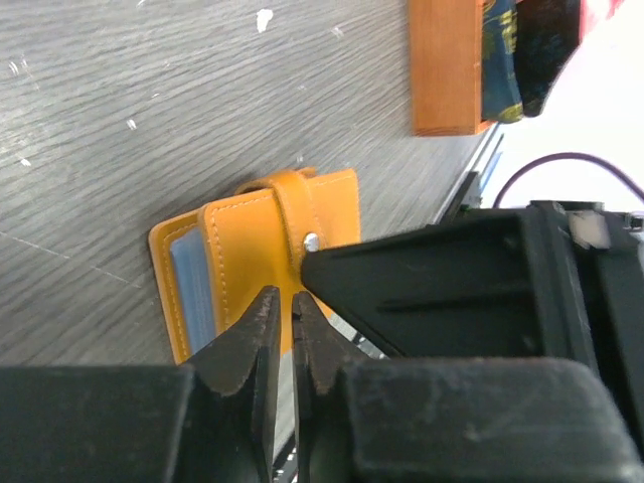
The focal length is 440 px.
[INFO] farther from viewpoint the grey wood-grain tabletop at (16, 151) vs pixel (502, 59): pixel (502, 59)
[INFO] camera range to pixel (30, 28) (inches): 4.0
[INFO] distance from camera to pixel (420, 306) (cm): 14.2
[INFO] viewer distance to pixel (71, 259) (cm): 11.6
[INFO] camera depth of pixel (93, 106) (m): 0.118
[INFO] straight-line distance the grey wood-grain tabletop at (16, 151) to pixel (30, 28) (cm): 3.1
